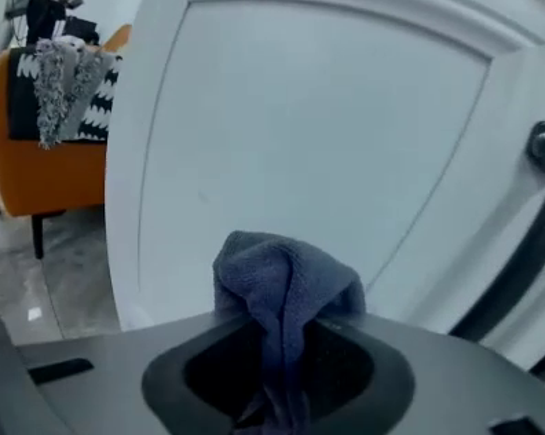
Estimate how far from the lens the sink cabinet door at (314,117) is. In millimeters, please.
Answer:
It's roughly 81 mm from the lens.
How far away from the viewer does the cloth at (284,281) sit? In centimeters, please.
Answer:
9.4 cm or so.
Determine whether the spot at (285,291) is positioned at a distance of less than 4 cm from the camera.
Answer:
no
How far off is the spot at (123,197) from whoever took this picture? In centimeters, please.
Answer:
Estimated at 20.1 cm.
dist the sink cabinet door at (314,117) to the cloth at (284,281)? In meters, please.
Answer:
I'd say 0.074 m.
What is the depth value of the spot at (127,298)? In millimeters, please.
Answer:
It's roughly 279 mm from the lens.
